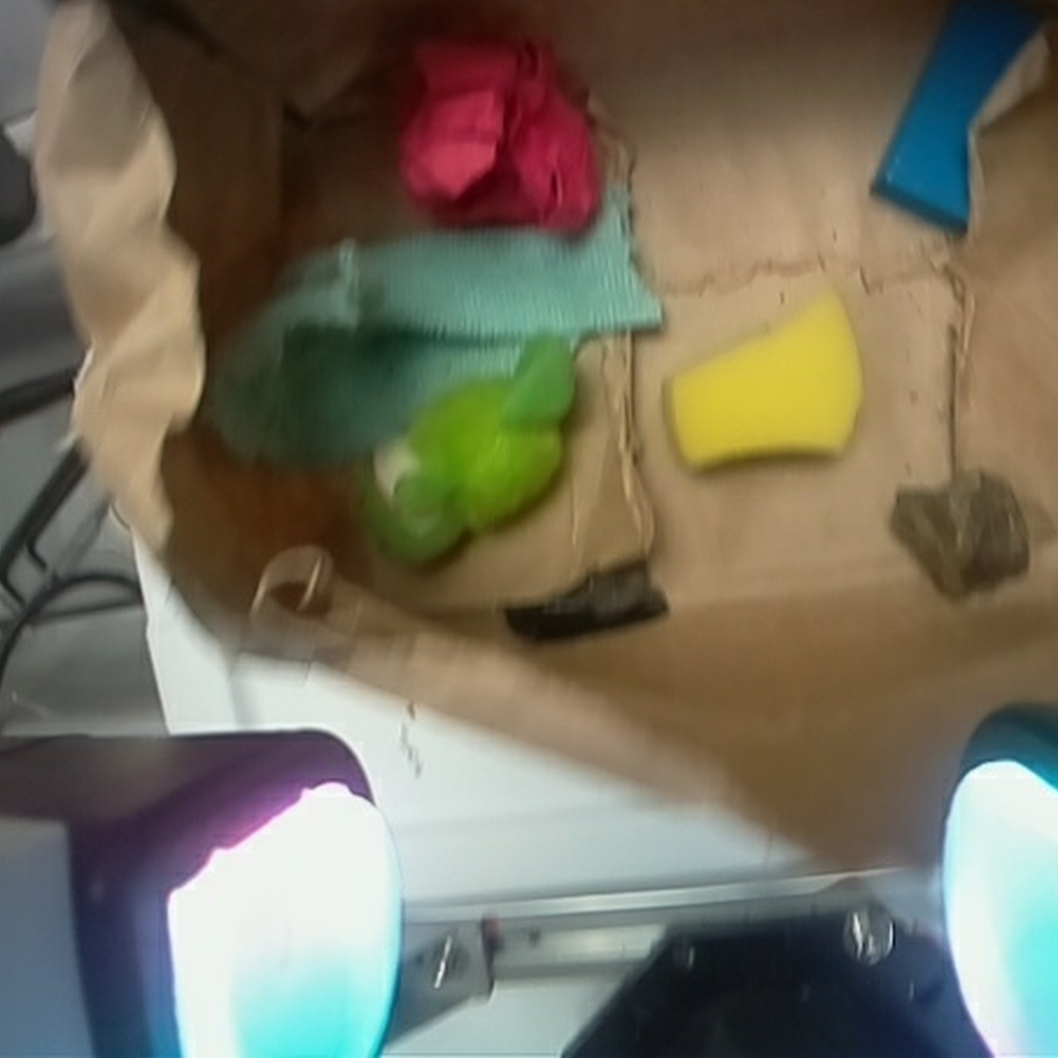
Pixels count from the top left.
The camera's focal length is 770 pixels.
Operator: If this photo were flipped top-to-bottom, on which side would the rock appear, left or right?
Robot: Right.
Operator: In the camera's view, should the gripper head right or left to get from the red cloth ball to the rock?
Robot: Right.
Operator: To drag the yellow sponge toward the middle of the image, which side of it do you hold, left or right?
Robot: Left.
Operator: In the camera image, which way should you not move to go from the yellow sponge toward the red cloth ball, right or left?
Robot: Right.
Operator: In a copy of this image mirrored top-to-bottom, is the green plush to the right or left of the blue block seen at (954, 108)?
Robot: Left.
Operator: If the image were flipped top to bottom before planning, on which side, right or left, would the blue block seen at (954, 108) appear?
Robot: Right.
